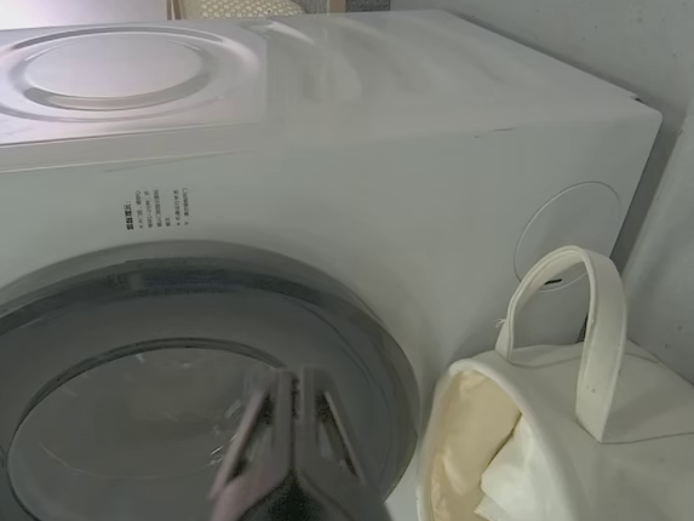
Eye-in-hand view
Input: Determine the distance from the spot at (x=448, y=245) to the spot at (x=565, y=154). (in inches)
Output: 4.6
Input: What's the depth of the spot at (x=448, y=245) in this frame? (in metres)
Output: 0.522
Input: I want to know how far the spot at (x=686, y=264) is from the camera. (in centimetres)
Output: 58.1
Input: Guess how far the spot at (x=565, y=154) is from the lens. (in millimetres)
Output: 511
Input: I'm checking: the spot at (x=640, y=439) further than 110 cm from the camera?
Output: no
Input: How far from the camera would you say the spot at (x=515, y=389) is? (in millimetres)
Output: 481
